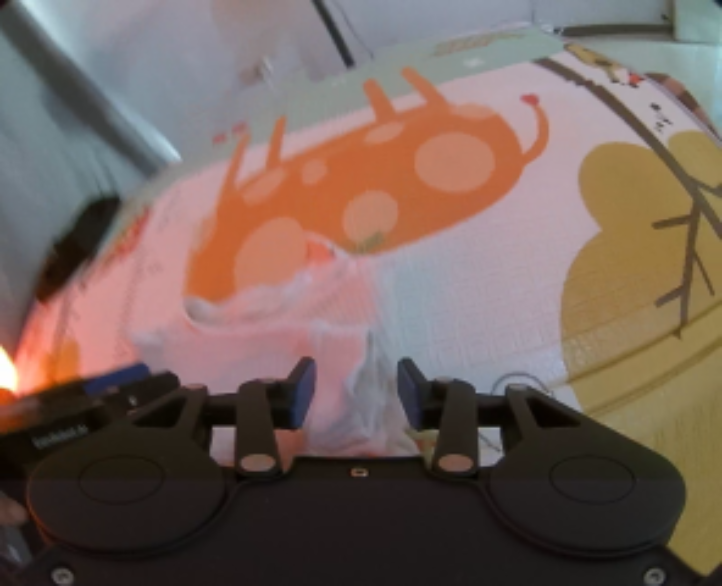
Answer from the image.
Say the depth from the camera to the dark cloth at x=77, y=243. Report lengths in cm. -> It's about 51 cm away.
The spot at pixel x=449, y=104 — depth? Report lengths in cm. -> The camera is 32 cm from the spot at pixel x=449, y=104.
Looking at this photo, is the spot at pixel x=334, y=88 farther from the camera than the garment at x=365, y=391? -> Yes
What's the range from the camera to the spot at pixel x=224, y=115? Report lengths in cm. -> Somewhere near 137 cm.
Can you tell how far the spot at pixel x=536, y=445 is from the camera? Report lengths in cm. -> Its depth is about 6 cm.
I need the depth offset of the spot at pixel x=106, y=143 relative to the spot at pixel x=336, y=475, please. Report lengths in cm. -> 103 cm, approximately.
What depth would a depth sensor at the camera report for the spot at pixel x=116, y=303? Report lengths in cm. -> It's roughly 36 cm from the lens.
